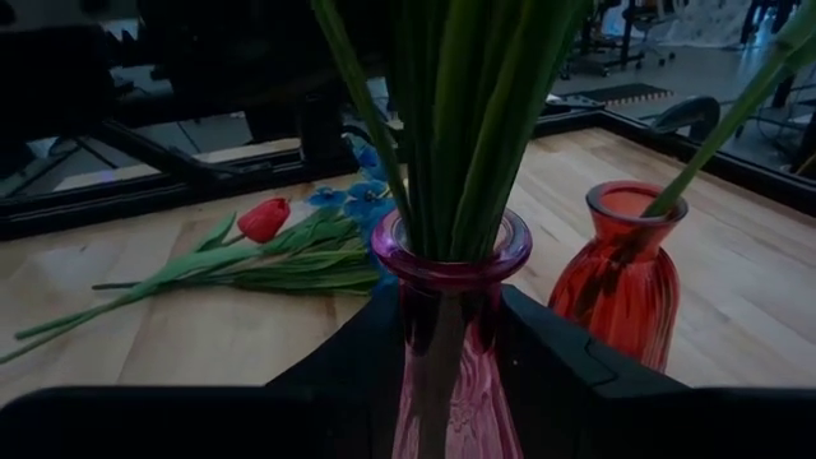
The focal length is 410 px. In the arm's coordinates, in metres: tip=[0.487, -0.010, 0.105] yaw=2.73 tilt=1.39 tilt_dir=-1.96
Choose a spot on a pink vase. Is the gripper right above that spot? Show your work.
Pink vase: pixel (449, 334)
Spot straight below the gripper: below the image
Gap right in the image ≈ -0.001 m
Gap up in the image ≈ -0.019 m (measured in the arm's xy plane; from this camera angle, the point appears above the landing spot)
Image right, in the arm's axes = (cos(yaw), sin(yaw)) = (cos(2.73), sin(2.73)) = (-0.916, 0.400)
Image up, in the arm's axes = (-sin(yaw), cos(yaw)) = (-0.400, -0.916)
Move = gap right · image right + gap up · image up = -0.001 · (-0.916, 0.400) + (-0.019) · (-0.400, -0.916) = (0.009, 0.017) m
Target = tip + move = (0.487, -0.010) + (0.009, 0.017) = (0.496, 0.007) m
Distance to move = √(0.009² + 0.017²) = 0.019 m
Lined up (within 0.02 m)? 0.019 < 0.02, so yes
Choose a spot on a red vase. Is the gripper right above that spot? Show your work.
Red vase: pixel (627, 274)
Spot straight below the gripper: below the image
Gap right in the image ≈ 0.073 m
Gap up in the image ≈ 0.052 m
Image right, in the arm's axes = (cos(yaw), sin(yaw)) = (cos(2.73), sin(2.73)) = (-0.916, 0.400)
Image up, in the arm's axes = (-sin(yaw), cos(yaw)) = (-0.400, -0.916)
Move = gap right · image right + gap up · image up = 0.073 · (-0.916, 0.400) + 0.052 · (-0.400, -0.916) = (-0.088, -0.018) m
Target = tip + move = (0.487, -0.010) + (-0.088, -0.018) = (0.399, -0.028) m
Distance to move = √((-0.088)² + (-0.018)²) = 0.090 m
Lined up (within 0.02 m)? 0.090 ≥ 0.02, so no
